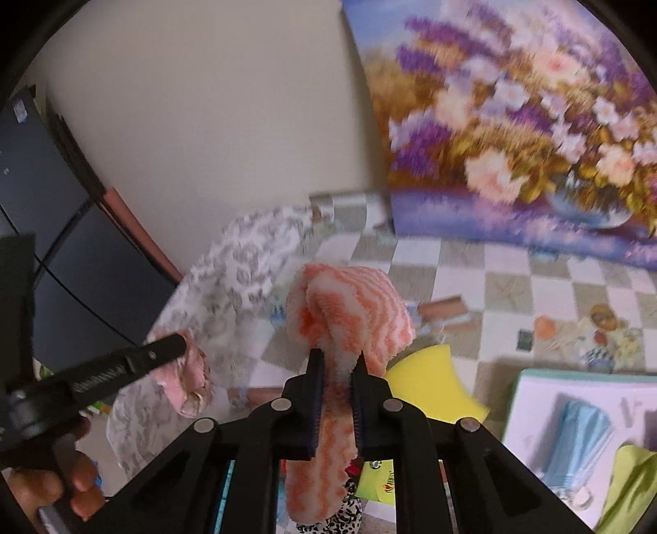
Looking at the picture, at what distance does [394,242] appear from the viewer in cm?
37.8

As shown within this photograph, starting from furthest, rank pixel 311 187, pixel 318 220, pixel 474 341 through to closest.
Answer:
pixel 311 187, pixel 318 220, pixel 474 341

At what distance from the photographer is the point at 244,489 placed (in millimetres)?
42

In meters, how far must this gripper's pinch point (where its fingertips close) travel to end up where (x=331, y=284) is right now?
0.040

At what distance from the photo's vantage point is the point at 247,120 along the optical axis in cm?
43.4

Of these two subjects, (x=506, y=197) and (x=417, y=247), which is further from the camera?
(x=417, y=247)

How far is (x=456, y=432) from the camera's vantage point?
62mm

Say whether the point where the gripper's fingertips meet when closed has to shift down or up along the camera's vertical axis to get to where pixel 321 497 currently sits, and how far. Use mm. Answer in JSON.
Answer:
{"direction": "down", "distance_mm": 70}

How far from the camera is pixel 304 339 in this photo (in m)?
0.129

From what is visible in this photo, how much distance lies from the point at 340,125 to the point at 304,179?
16.1 centimetres

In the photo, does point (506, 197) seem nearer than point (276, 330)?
Yes

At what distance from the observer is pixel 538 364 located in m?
0.194

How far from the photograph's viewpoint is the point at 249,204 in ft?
2.103

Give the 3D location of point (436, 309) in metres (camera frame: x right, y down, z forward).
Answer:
(0.124, 0.024, 0.285)

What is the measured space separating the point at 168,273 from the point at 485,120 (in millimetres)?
1629

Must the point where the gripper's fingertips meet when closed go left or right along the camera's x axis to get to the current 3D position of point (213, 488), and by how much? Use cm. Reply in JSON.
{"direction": "left", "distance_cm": 3.5}

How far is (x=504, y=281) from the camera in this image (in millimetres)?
267

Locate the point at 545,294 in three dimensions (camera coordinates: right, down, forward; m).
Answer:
(0.263, 0.006, 0.231)

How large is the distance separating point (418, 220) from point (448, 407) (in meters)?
0.262

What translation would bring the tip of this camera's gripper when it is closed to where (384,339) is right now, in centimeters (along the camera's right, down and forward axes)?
(2.8, -0.8, 1.2)

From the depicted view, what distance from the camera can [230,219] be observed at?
2.406 ft

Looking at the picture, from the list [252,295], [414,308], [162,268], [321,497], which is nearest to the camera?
[321,497]

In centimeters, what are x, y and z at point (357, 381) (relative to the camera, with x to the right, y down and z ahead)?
(1.0, 3.6, 9.4)

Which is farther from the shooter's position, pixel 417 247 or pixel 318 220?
pixel 318 220

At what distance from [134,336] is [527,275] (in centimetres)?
154.1

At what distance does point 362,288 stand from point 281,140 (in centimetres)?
45.6

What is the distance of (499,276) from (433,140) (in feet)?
0.638
